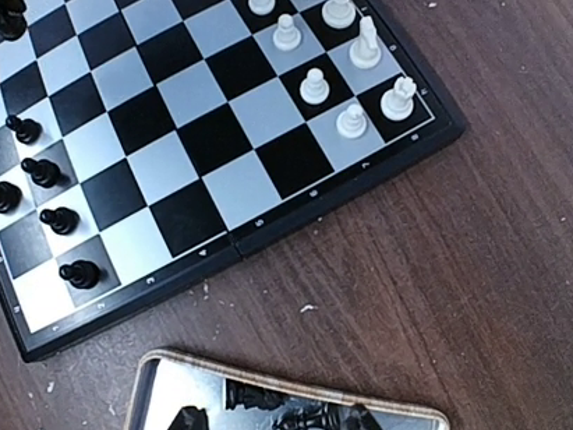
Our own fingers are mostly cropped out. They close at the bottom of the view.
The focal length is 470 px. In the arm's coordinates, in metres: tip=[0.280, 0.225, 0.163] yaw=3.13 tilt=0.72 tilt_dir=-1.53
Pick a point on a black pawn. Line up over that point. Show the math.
Black pawn: at (82, 274)
Going straight down, the gripper lands at: (287, 361)
Offset right in the picture ≈ -0.107 m
Offset up in the picture ≈ 0.045 m
Picture right, in the arm's axes = (cos(yaw), sin(yaw)) = (cos(3.13), sin(3.13)) = (-1.000, 0.012)
Picture up, in the arm's axes = (-sin(yaw), cos(yaw)) = (-0.012, -1.000)
Move = offset right · picture right + offset up · picture up = -0.107 · (-1.000, 0.012) + 0.045 · (-0.012, -1.000) = (0.106, -0.046) m
Goal = tip + move = (0.280, 0.225) + (0.106, -0.046) = (0.386, 0.179) m
Distance to move = √(0.106² + (-0.046)²) = 0.116 m
Lined up already (within 0.02 m)? 0.116 ≥ 0.02, so no
